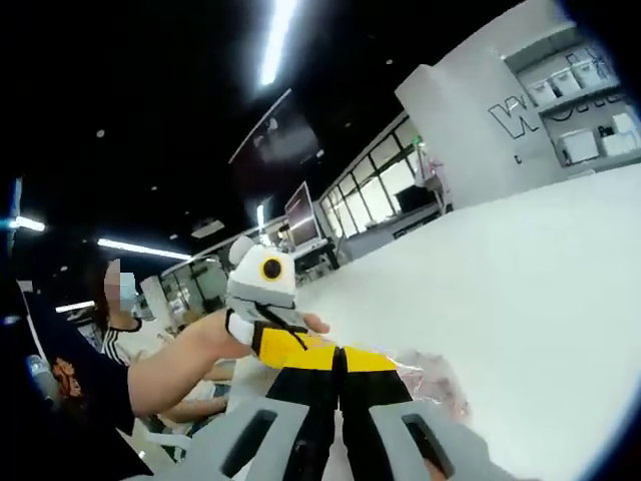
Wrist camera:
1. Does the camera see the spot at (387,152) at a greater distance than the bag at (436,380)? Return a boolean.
true
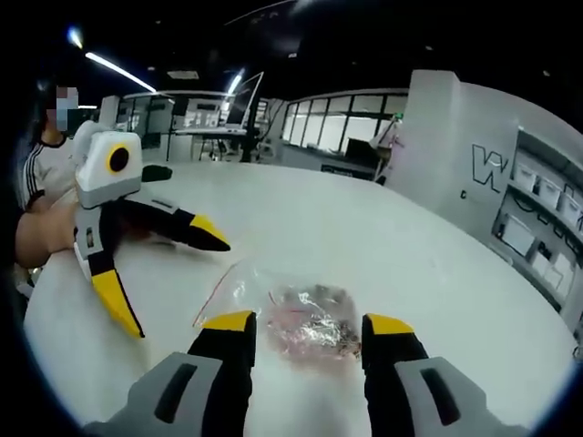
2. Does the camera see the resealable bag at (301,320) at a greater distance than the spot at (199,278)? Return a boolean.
false
